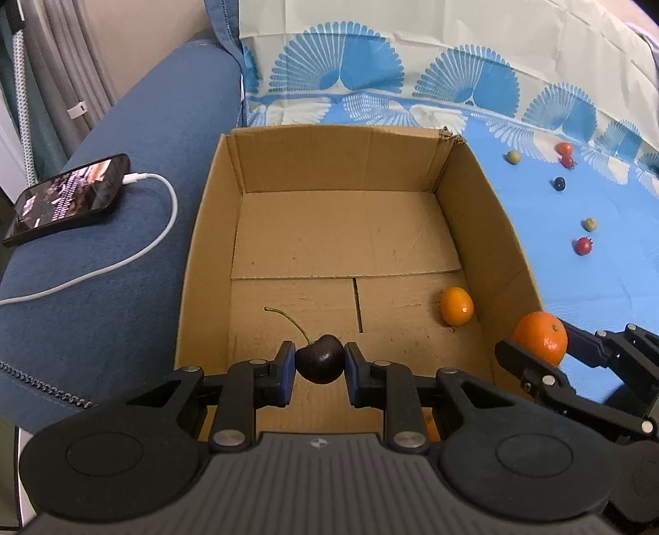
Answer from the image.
(1) depth from camera for the point at column 188, row 70
Solution: approx. 387 mm
(2) depth from camera for the point at column 261, row 243
Solution: approx. 353 mm
(3) depth from camera for the point at column 251, row 45
Solution: approx. 460 mm
(4) depth from camera for the point at column 65, row 234
Solution: approx. 197 mm
